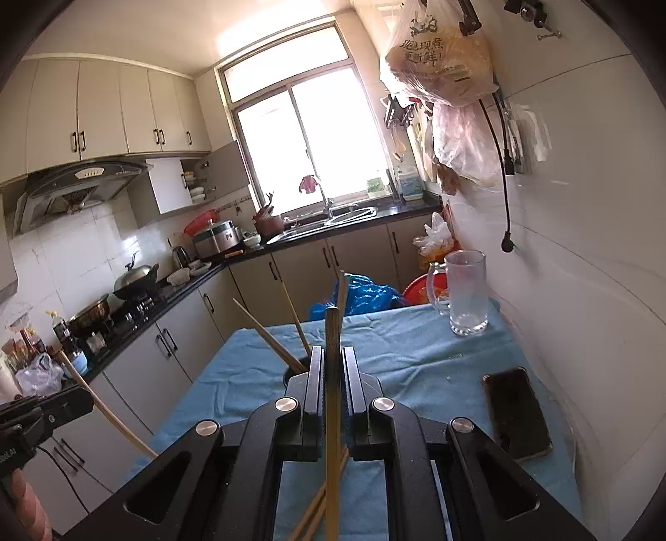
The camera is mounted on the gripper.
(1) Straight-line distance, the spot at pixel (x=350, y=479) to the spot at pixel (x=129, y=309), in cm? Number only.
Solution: 140.5
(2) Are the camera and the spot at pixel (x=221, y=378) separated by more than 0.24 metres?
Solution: yes
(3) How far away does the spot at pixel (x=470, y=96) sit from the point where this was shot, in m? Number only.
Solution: 0.355
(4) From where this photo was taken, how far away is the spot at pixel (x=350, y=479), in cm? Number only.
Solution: 26.1
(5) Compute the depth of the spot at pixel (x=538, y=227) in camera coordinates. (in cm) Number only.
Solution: 39.6
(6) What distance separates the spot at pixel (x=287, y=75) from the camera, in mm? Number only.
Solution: 1607
